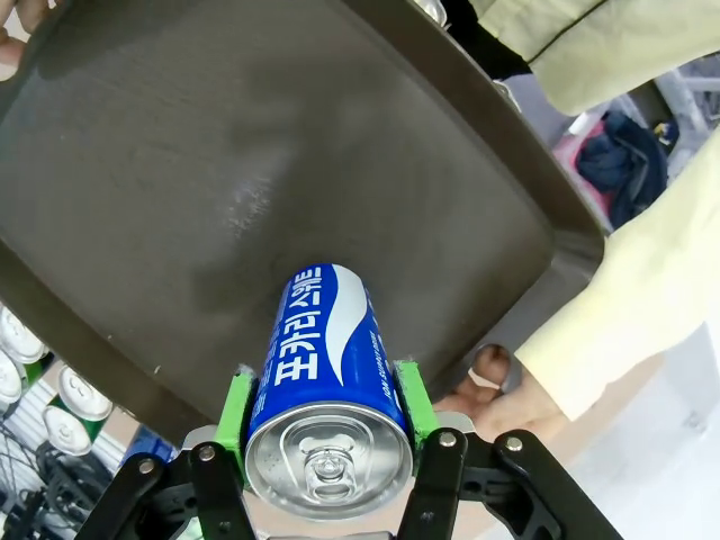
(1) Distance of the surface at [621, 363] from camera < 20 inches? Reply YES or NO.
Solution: YES.
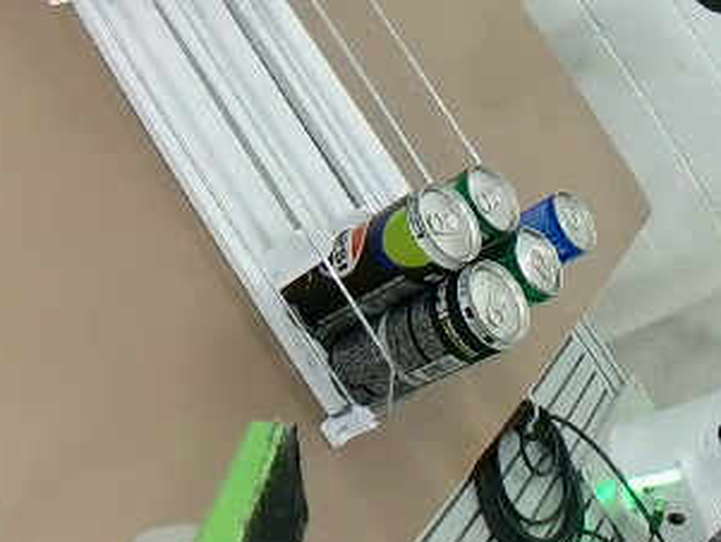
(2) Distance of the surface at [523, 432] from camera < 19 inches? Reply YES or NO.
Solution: NO.
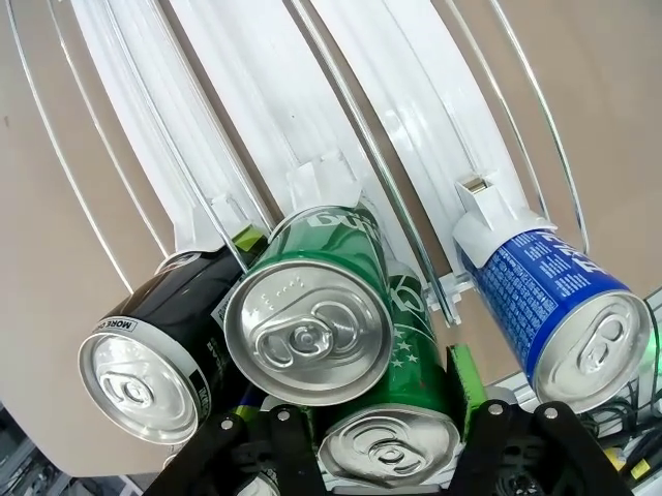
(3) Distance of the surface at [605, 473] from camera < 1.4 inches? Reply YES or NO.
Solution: NO.
